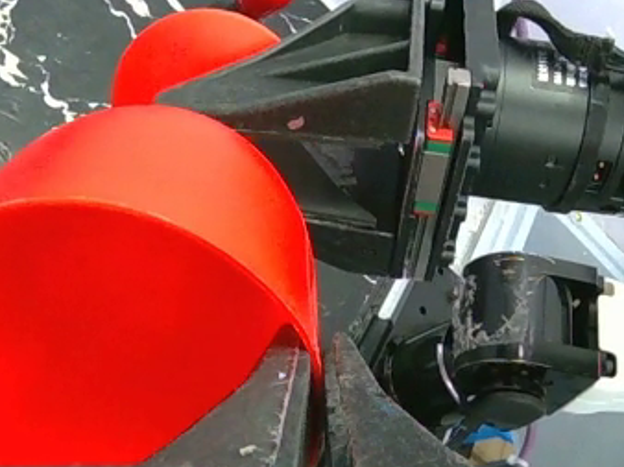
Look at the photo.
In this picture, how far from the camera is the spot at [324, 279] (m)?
0.48 m
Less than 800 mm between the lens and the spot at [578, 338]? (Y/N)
Y
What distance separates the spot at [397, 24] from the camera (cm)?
24 cm
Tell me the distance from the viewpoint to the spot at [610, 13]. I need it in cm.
54 cm
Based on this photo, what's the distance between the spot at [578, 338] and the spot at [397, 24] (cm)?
21 cm
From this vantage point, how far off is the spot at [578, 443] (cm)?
55 cm
